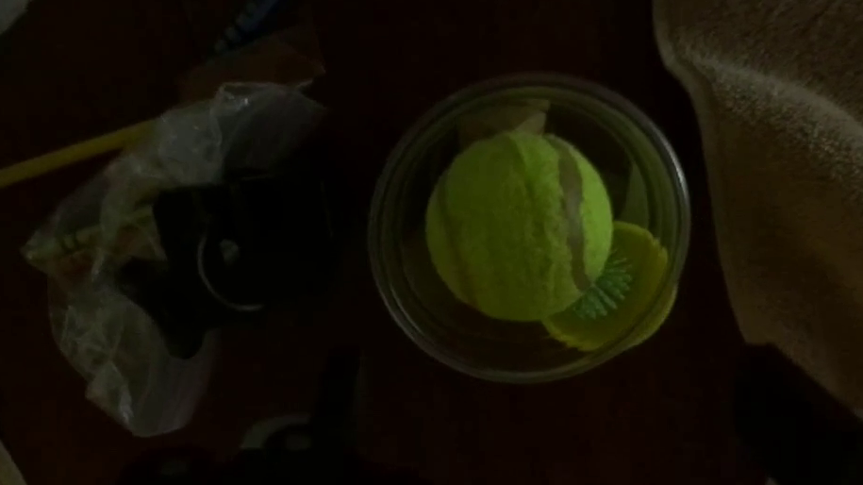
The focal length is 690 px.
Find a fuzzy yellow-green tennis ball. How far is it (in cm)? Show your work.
Location: (517, 206)
Endpoints: (519, 131), (519, 320)
Size in the image = 320 - 131 = 189 px
True size: about 4.9 cm
Depth = focal length * true size / size in the image = 690 * 4.9 / 189 = 17.9 cm
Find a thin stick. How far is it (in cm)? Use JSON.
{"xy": [39, 166], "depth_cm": 30.8}
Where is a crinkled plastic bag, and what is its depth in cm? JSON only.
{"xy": [236, 133], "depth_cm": 25.8}
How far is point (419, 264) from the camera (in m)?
0.22
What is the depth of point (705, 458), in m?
0.37
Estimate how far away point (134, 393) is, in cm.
29.7
